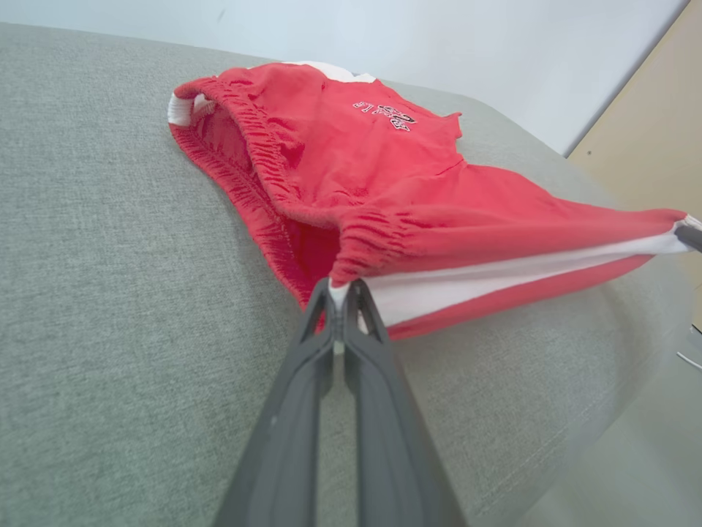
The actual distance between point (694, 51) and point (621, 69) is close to 7.2 in.
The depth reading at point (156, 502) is 4.4 in.
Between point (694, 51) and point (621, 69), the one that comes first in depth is point (694, 51).
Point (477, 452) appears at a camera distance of 7.1 in.
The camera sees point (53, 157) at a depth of 7.0 in.
